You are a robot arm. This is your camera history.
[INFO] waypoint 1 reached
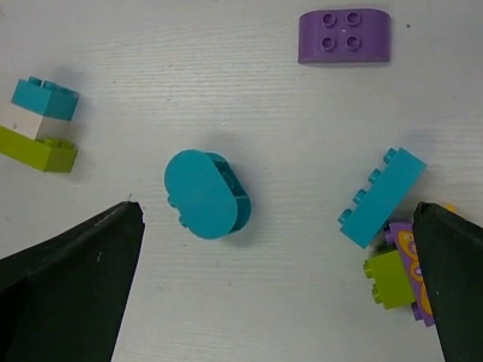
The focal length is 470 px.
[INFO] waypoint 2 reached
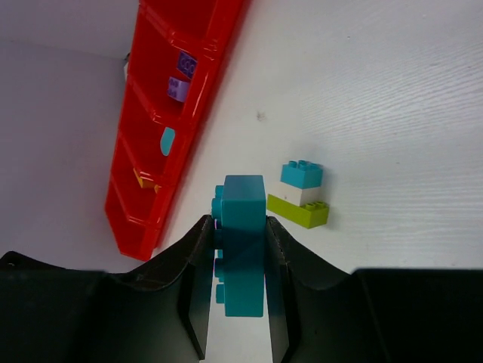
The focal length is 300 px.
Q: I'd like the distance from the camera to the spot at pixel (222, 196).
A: It's roughly 0.128 metres from the lens.
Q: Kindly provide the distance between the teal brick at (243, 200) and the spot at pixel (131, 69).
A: Best guess: 0.481 metres.
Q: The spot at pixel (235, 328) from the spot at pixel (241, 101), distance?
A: I get 0.350 metres.
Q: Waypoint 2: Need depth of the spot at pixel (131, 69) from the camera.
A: It's roughly 0.518 metres from the lens.
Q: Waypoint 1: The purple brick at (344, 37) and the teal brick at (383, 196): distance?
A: approx 0.106 metres
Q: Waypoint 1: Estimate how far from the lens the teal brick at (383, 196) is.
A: Maybe 0.280 metres.
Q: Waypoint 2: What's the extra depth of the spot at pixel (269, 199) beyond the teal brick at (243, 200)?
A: Roughly 0.218 metres.
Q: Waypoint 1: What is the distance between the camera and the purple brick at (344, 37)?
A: That's 0.299 metres.
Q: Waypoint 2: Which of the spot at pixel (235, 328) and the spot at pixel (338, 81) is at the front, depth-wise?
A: The spot at pixel (338, 81) is the nearer one.
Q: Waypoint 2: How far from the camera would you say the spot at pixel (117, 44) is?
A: I'd estimate 0.724 metres.
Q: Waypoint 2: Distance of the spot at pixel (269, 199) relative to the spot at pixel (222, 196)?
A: Looks like 0.219 metres.
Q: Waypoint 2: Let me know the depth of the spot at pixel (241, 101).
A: Its depth is about 0.416 metres.
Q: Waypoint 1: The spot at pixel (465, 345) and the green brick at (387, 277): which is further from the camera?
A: The green brick at (387, 277) is further.
